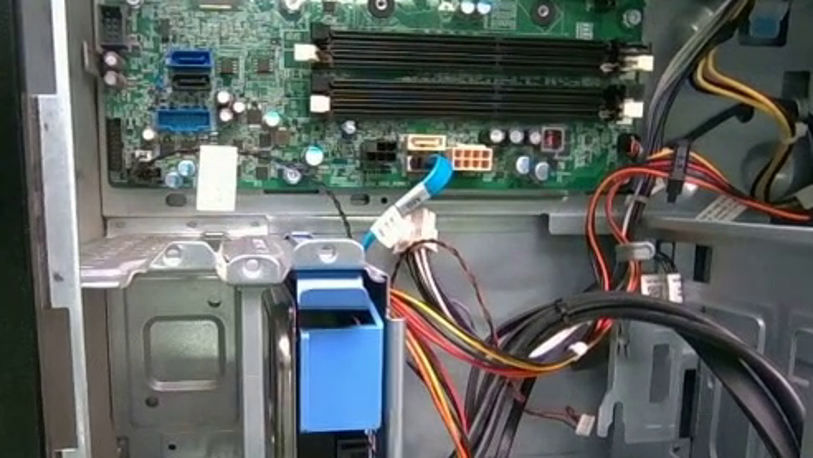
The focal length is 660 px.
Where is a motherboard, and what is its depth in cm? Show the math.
Position in the image: (346, 32)
Opposite edges: (98, 35), (640, 35)
Apparent size = 640 - 98 = 542 px
True size ~ 24.2 cm
Depth = focal length * true size / apparent size = 660 * 24.2 / 542 = 29.5 cm
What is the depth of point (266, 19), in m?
0.279
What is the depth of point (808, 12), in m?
0.321
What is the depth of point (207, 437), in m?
0.317
